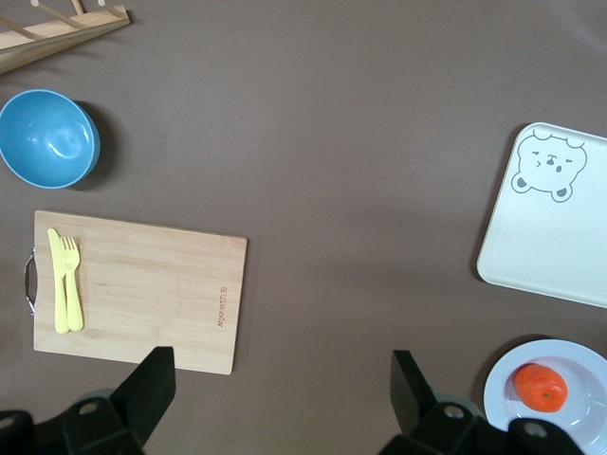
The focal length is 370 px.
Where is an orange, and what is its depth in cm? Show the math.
Location: (541, 388)
Opposite edges: (541, 365), (541, 410)
Size in pixels = 410 − 365 = 45 px
Real size ≈ 7.5 cm
Distance = focal length × real size / size in pixels = 370 × 7.5 / 45 = 61.7 cm
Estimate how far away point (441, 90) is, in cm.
56.3
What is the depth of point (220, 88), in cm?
55.2
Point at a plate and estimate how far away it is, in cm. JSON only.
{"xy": [582, 369], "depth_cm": 64.3}
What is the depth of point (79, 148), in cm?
54.7
